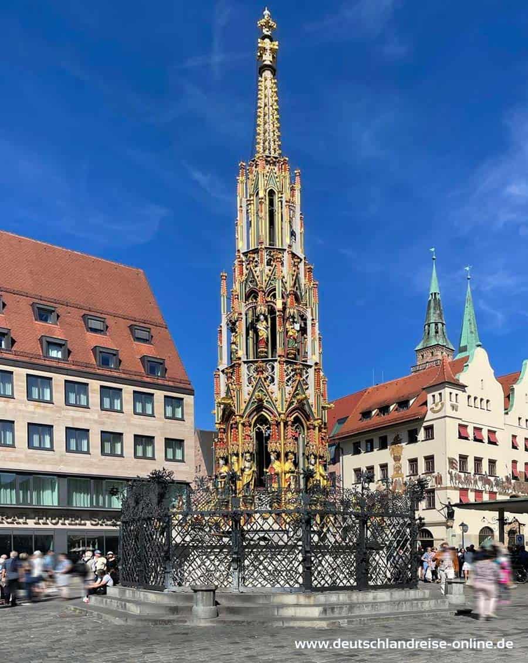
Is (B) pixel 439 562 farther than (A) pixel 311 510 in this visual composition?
Yes

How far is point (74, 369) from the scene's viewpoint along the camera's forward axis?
163 feet

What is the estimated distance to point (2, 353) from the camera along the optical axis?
47.1 m

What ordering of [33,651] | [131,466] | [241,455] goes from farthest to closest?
[131,466] → [241,455] → [33,651]

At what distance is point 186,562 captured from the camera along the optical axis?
22.3 m

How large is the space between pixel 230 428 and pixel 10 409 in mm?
19604

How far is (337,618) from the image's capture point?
18.8 meters

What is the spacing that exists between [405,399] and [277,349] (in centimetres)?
3562

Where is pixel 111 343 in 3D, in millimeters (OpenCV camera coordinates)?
(-8601, 663, 53031)

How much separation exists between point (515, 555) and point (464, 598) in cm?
1723

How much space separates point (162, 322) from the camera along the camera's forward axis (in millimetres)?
57562

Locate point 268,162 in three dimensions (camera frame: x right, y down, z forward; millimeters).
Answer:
(153, -5841, 32562)

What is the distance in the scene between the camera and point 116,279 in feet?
190

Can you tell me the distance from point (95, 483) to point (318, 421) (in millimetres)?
22182

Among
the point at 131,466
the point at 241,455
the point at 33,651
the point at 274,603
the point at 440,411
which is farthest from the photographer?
the point at 440,411

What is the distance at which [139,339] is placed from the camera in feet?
181

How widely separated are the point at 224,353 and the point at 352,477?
37.5 meters

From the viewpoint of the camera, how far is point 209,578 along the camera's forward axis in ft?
71.2

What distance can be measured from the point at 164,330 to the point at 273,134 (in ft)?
84.9

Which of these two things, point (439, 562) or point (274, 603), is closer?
point (274, 603)

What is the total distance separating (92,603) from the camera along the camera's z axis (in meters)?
23.4

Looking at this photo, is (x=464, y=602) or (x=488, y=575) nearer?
(x=488, y=575)

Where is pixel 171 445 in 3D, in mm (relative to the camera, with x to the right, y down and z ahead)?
(-5269, 6449, 53188)
